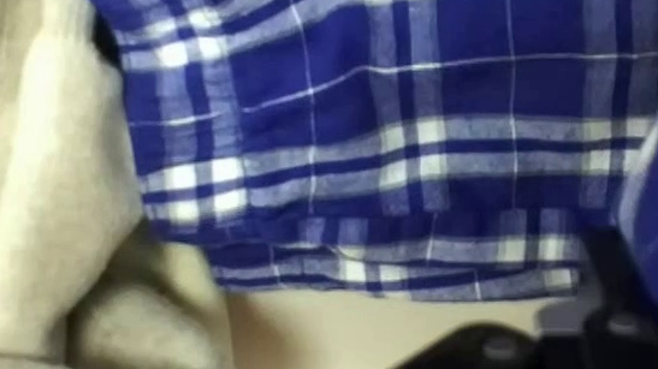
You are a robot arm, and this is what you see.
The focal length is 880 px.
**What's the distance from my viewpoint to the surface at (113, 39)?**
roughly 28.6 centimetres

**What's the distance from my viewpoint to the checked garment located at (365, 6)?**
roughly 28.3 centimetres

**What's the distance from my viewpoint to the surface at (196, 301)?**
roughly 34.1 centimetres

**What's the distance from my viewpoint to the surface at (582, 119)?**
roughly 29.0 centimetres

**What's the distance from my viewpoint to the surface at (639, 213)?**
roughly 13.9 centimetres

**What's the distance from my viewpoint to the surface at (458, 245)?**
roughly 30.8 centimetres

